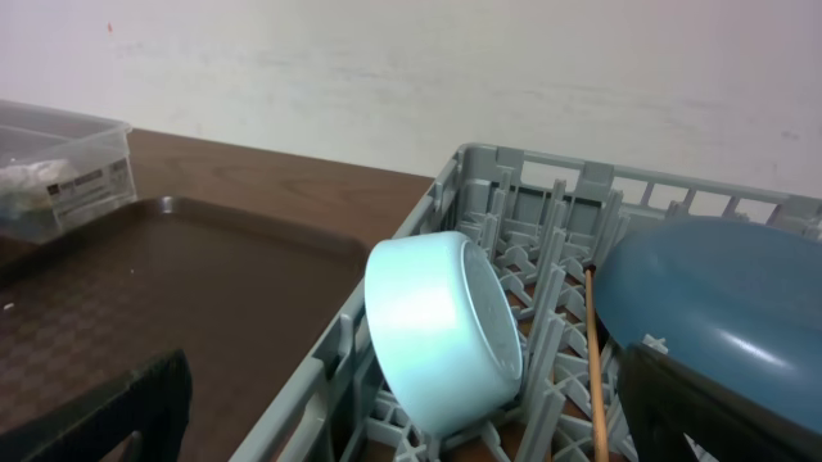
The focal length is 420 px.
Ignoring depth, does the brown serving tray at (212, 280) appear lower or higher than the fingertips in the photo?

higher

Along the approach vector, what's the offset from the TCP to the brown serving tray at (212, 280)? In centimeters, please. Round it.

about 26 centimeters

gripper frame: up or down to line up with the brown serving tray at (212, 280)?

down

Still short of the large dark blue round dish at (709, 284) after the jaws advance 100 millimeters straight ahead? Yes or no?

yes

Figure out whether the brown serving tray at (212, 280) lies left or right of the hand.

left

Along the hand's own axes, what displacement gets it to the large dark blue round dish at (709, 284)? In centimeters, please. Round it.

right 18 centimeters; down 6 centimeters; forward 15 centimeters

